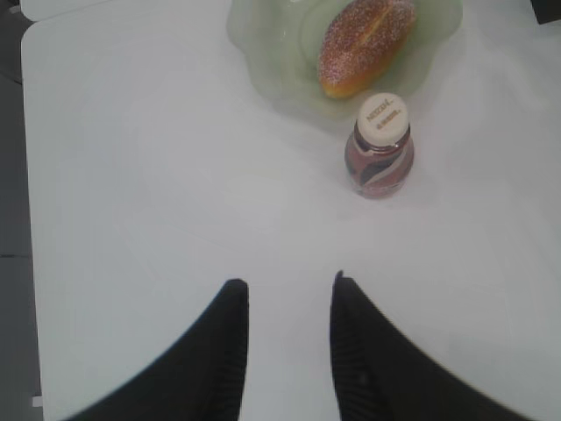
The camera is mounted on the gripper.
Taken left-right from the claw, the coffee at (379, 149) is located 63 mm to the right.
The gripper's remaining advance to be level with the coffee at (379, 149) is 181 mm.
